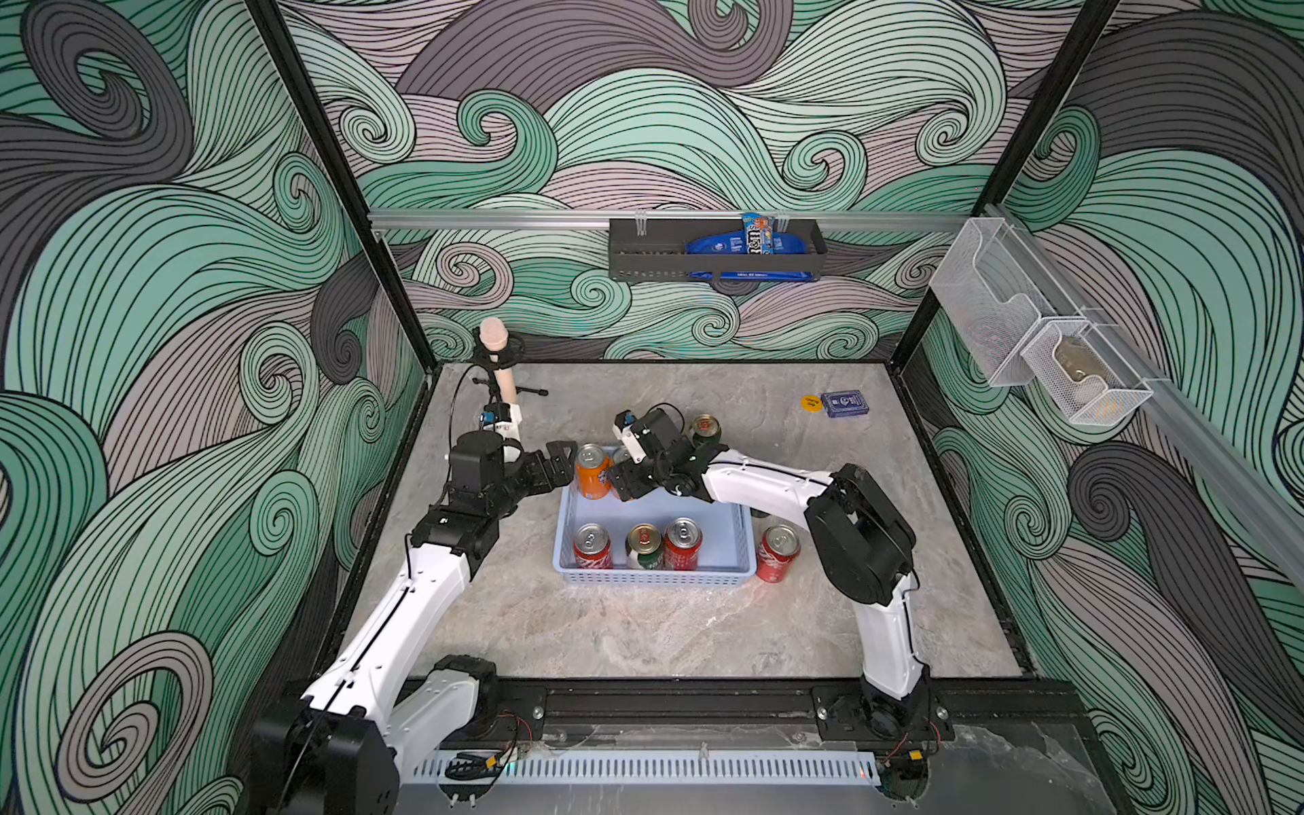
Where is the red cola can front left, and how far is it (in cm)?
(592, 542), 80.9 cm
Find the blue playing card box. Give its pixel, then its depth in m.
(849, 402), 1.133 m
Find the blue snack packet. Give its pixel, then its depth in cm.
(759, 234), 91.9 cm
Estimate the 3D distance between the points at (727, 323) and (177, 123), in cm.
99.2
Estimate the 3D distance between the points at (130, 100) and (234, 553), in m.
0.56
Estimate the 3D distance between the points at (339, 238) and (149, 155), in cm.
35.5
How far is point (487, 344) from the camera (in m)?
0.90
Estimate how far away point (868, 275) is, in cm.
109.7
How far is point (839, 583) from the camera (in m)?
0.56
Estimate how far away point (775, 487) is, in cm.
59.9
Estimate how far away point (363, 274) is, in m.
1.00
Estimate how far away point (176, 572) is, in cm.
59.4
